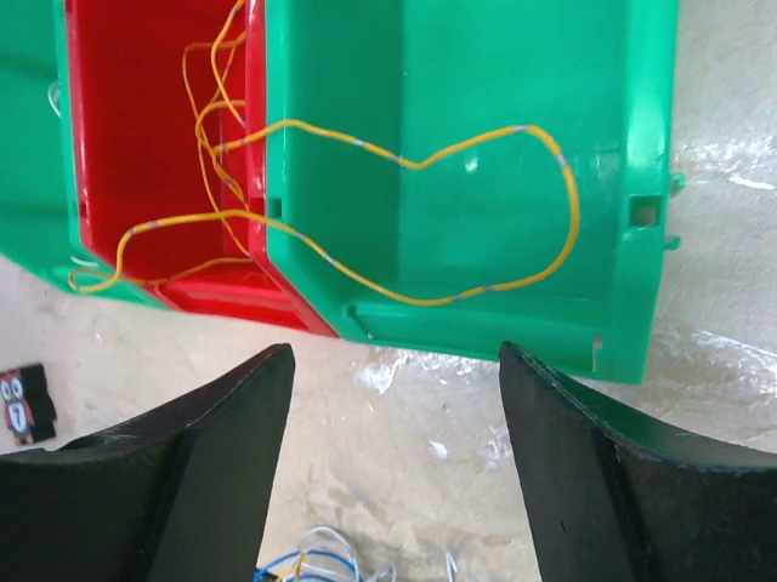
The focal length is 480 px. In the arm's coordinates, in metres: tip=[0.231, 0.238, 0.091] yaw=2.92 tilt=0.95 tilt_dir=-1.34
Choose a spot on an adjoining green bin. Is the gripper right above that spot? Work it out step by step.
Adjoining green bin: at (414, 78)
Going straight down, the gripper lands at: (445, 341)
Offset right in the image ~ -0.028 m
Offset up in the image ~ 0.113 m
Image right, in the arm's axes = (cos(yaw), sin(yaw)) = (cos(2.92), sin(2.92)) = (-0.976, 0.220)
Image up, in the arm's axes = (-sin(yaw), cos(yaw)) = (-0.220, -0.976)
Move = offset right * image right + offset up * image up = -0.028 * (-0.976, 0.220) + 0.113 * (-0.220, -0.976) = (0.002, -0.116) m
New position = tip + move = (0.231, 0.238) + (0.002, -0.116) = (0.233, 0.122) m
Length of the move = sqrt(0.002**2 + (-0.116)**2) = 0.116 m
Lined up (within 0.02 m)? 0.116 >= 0.02, so no
